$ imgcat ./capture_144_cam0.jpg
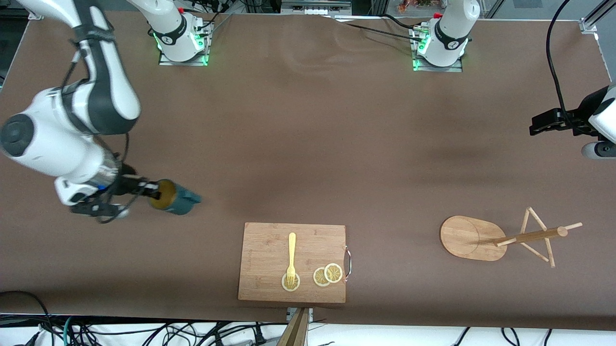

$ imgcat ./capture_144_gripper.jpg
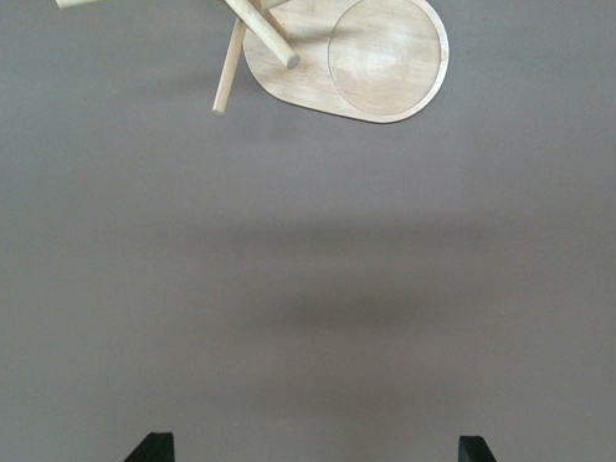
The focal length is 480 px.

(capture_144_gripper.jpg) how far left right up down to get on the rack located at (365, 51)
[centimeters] 2.7 centimetres to the right, then 25.3 centimetres up
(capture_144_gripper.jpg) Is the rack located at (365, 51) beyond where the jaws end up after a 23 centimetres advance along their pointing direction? yep
